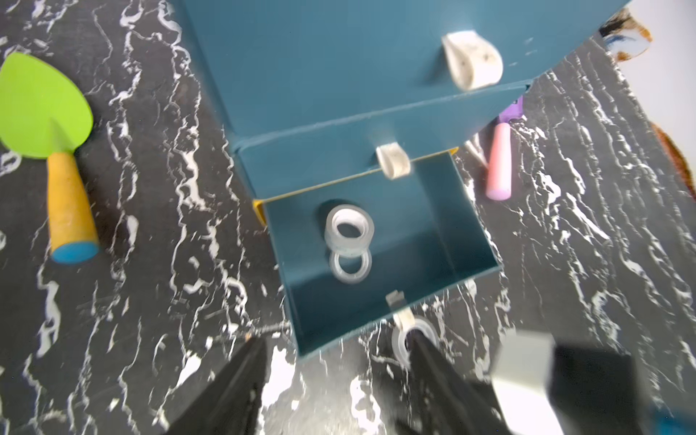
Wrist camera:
Q1. Relative to my fingertips, how far to the side is the bottom drawer located at [421, 241]? Round it. Reply in plain English.
A1. The left/right displacement of the bottom drawer located at [421, 241] relative to the tool tip is 4 inches right.

Q2. How far forward is the bottom drawer located at [421, 241], measured from the fingertips along where the gripper points? Round it. Reply in plain English.
A2. Along the gripper's pointing direction, the bottom drawer located at [421, 241] lies ahead of the fingertips by 6 inches.

